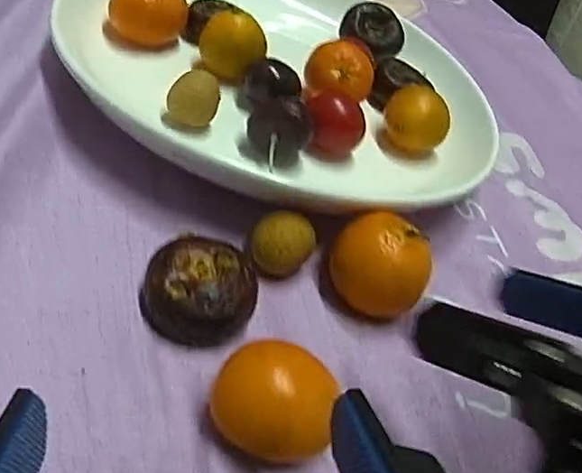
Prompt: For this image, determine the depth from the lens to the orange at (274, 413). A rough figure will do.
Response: 15 cm

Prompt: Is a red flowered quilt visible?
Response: No

